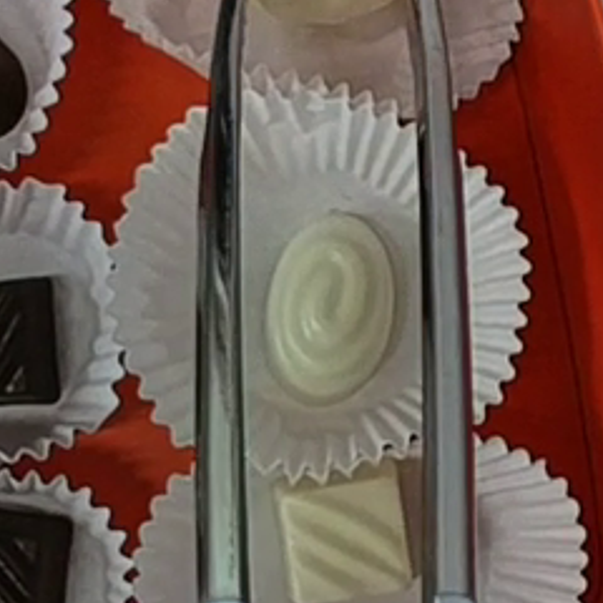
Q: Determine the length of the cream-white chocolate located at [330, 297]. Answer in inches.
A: roughly 1.5in
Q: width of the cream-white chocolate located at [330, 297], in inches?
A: roughly 1.0in
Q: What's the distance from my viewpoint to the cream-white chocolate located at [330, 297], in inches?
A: roughly 6.6in
